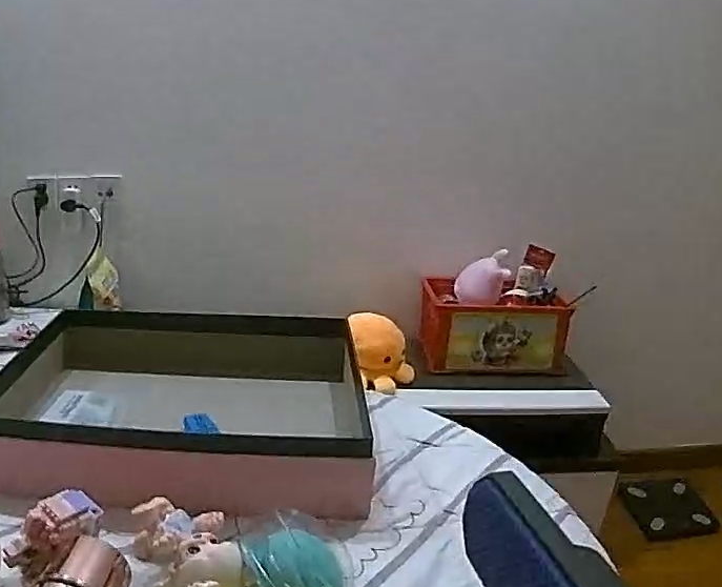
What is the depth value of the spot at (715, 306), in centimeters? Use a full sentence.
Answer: The depth of the spot at (715, 306) is 170 cm.
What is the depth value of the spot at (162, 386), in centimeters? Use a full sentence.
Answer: The depth of the spot at (162, 386) is 57 cm.
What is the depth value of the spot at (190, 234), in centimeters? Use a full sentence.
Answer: The depth of the spot at (190, 234) is 152 cm.
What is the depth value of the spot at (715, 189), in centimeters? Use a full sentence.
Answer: The depth of the spot at (715, 189) is 161 cm.
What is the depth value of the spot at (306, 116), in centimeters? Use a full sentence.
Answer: The depth of the spot at (306, 116) is 147 cm.
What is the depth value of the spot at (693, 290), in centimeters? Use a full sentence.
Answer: The depth of the spot at (693, 290) is 168 cm.
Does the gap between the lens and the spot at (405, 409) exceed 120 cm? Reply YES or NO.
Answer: NO
